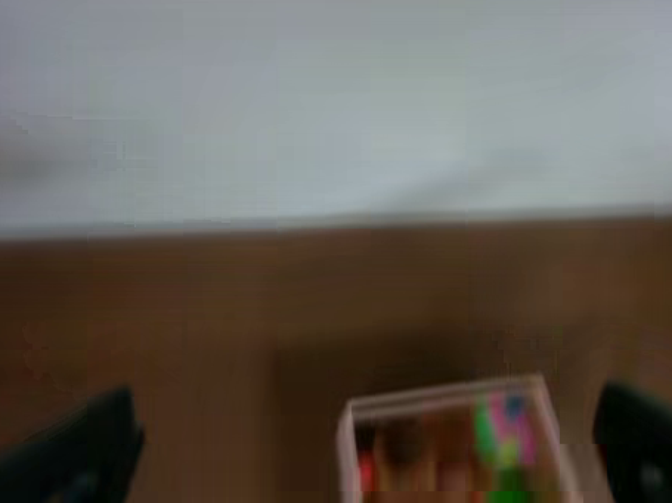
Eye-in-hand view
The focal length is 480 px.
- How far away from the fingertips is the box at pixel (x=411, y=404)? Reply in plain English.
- Distance is 35.9 cm.
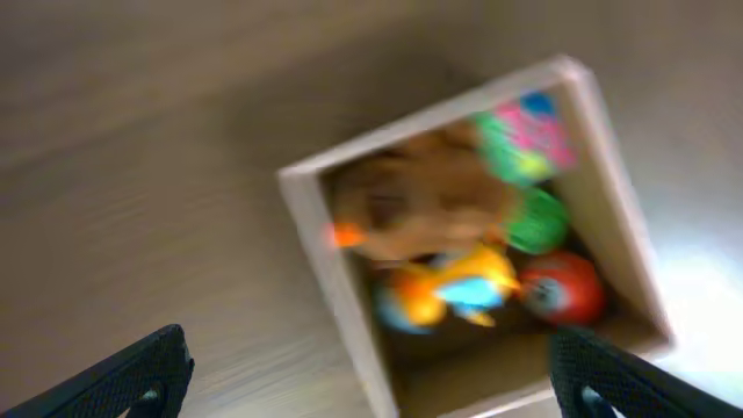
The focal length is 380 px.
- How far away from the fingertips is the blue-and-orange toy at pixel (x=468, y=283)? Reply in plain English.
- Distance is 20.9 cm.
